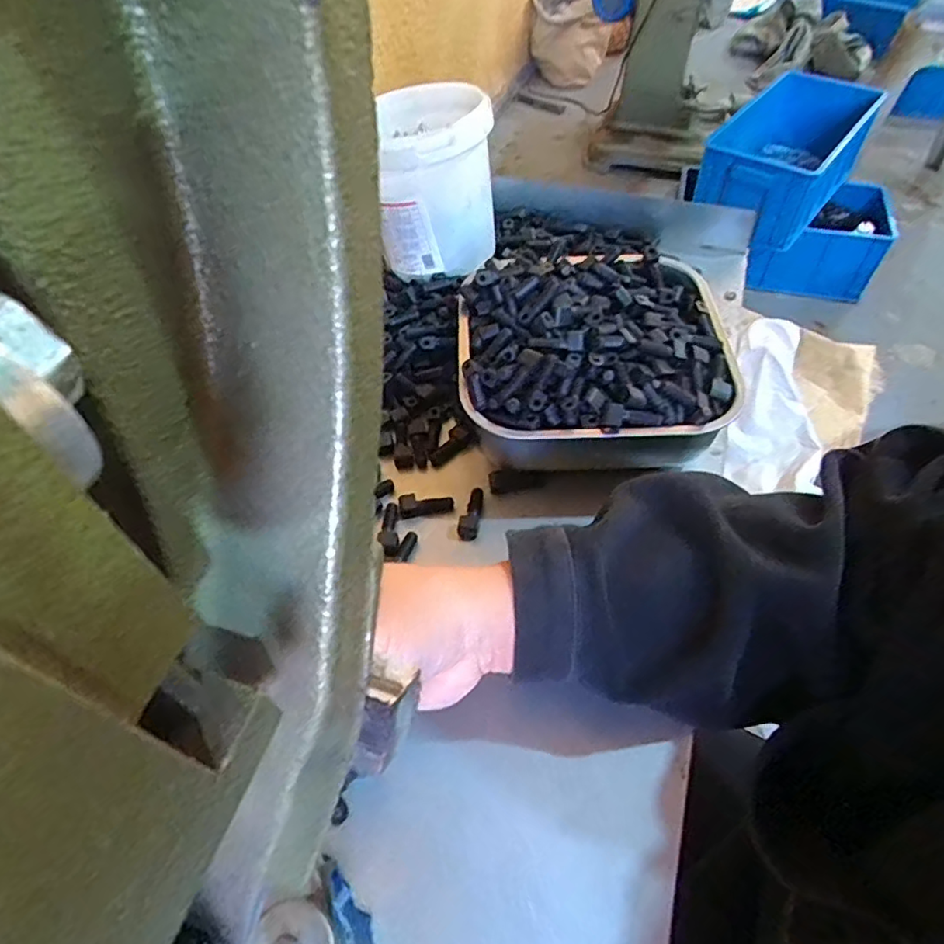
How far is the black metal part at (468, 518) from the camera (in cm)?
39.9
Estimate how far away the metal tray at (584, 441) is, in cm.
42.8
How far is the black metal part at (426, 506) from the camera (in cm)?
40.8
